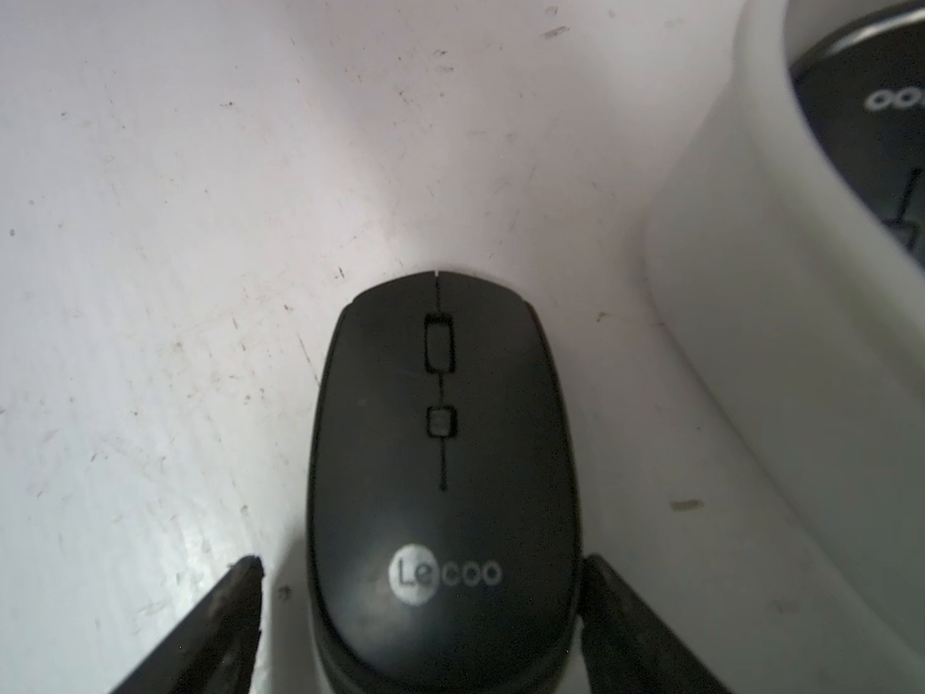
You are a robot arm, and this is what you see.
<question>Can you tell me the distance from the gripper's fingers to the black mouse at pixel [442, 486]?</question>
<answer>2.5 centimeters</answer>
